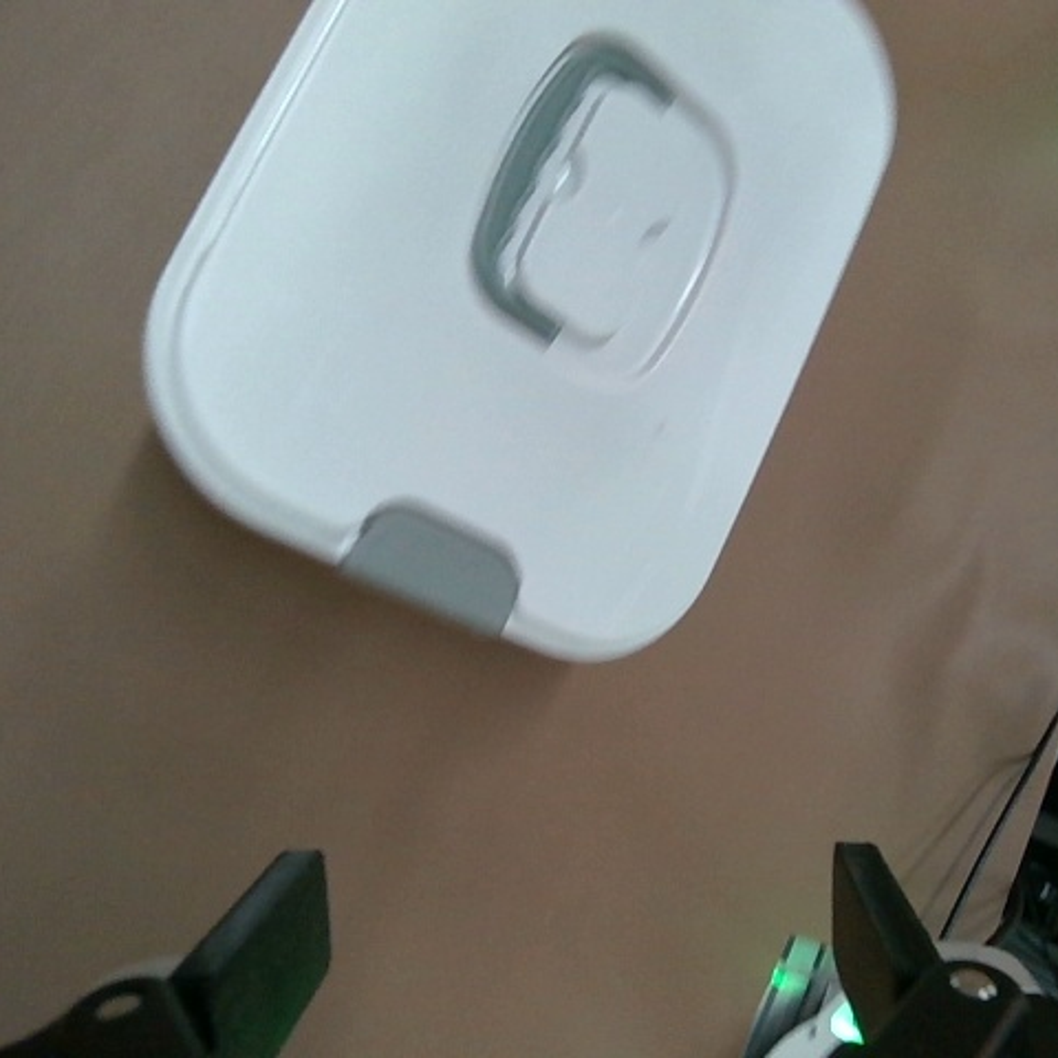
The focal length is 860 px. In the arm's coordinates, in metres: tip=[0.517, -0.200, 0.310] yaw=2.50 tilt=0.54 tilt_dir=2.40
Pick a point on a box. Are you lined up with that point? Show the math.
Box: at (369, 375)
Going straight down, the gripper lands at: (302, 593)
Offset right in the image ≈ 0.005 m
Offset up in the image ≈ 0.101 m
Image right, in the arm's axes = (cos(yaw), sin(yaw)) = (cos(2.50), sin(2.50)) = (-0.801, 0.598)
Image up, in the arm's axes = (-sin(yaw), cos(yaw)) = (-0.598, -0.801)
Move = offset right · image right + offset up · image up = 0.005 · (-0.801, 0.598) + 0.101 · (-0.598, -0.801) = (-0.064, -0.078) m
Goal = tip + move = (0.517, -0.200) + (-0.064, -0.078) = (0.453, -0.278) m
Length of the move = √((-0.064)² + (-0.078)²) = 0.101 m
Lined up (within 0.02 m)? 0.101 ≥ 0.02, so no
